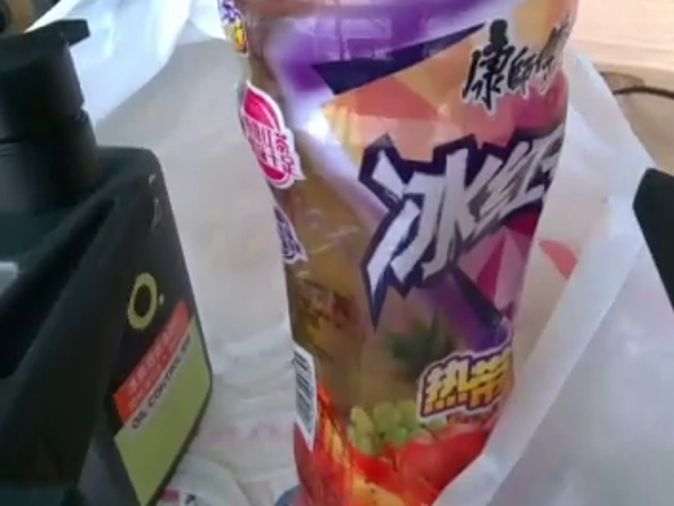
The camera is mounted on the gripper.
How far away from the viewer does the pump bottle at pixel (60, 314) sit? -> Around 87 mm
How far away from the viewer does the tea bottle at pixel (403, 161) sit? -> Around 95 mm
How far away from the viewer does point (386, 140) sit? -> Around 93 mm
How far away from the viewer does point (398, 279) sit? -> Around 110 mm
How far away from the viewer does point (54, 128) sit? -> Around 144 mm
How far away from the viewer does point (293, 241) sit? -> Around 119 mm
